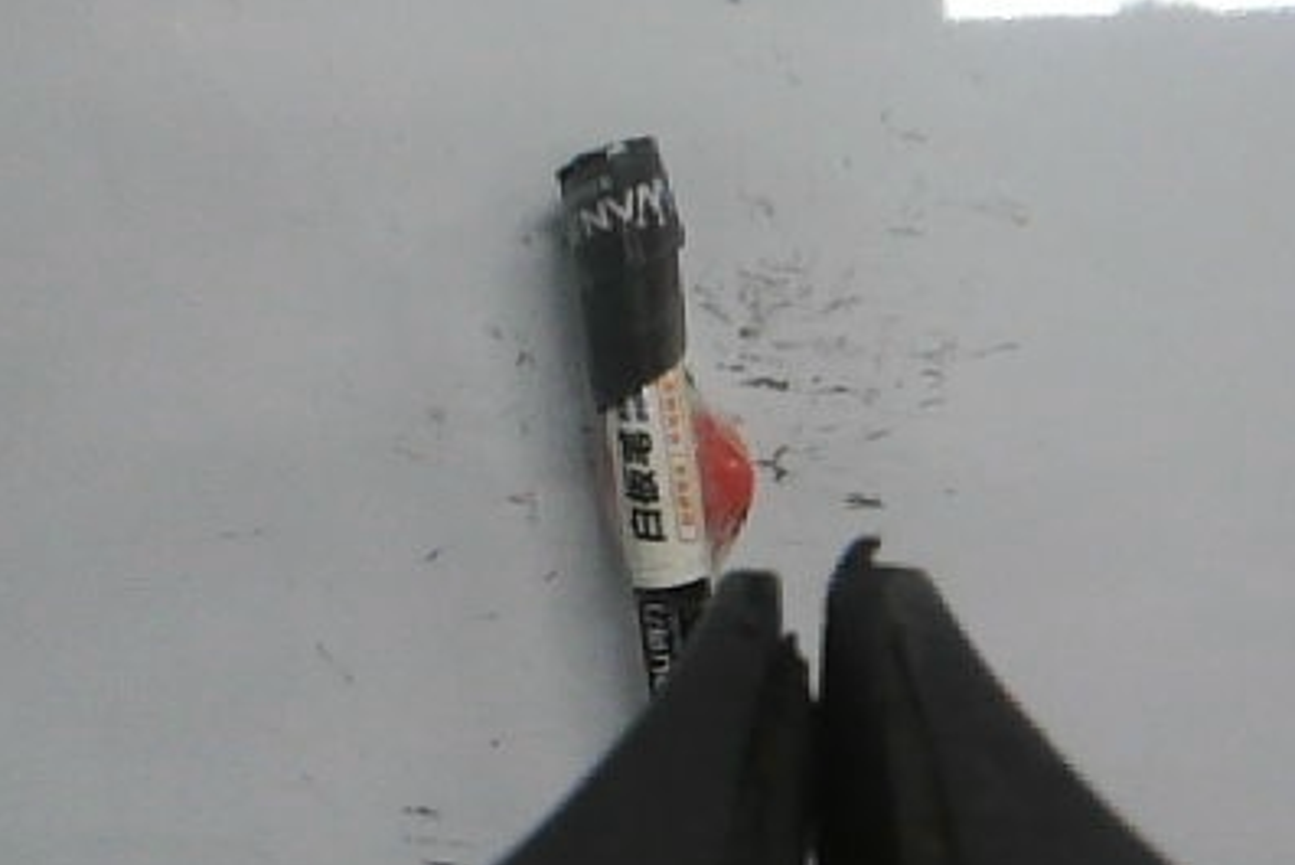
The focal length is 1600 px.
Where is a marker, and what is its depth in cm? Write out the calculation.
Location: (614, 190)
Edges: (603, 421), (693, 406)
Apparent size = √((693 - 603)² + (421 - 406)²) = 91 px
True size ≈ 1.7 cm
Depth = focal length · true size / apparent size = 1600 · 1.7 / 91 = 29.9 cm
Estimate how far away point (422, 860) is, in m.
0.331
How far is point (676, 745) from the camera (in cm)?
9.5
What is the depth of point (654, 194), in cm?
28.6
